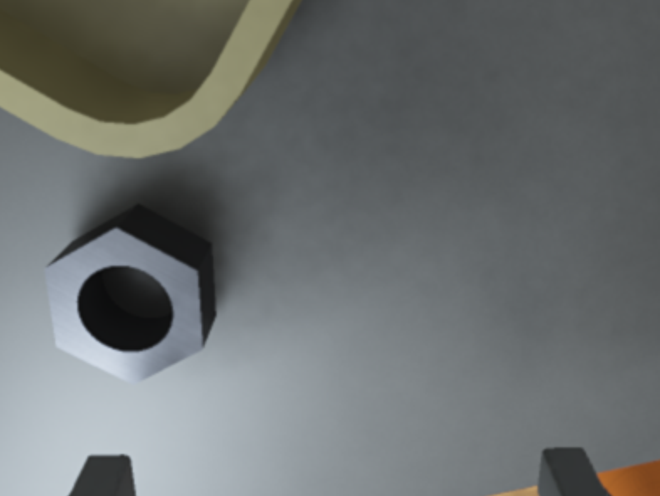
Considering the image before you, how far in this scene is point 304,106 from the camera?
0.13m

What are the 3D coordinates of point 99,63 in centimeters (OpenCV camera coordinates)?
(-3.8, -3.0, 12.4)

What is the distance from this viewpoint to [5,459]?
0.513ft

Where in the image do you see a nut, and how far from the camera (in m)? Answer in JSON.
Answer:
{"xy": [118, 328], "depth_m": 0.137}

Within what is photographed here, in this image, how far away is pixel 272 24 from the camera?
96 millimetres

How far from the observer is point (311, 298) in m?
0.14

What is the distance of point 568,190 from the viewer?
5.17 inches

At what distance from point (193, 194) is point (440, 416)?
0.07m

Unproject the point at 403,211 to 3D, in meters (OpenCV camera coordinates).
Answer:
(0.013, -0.007, 0.134)

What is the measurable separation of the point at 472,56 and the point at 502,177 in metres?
0.02

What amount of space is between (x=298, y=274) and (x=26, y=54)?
0.191 ft

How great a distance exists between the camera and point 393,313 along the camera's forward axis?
14.1 cm

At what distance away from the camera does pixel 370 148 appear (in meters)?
0.13

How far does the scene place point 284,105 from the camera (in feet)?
0.42
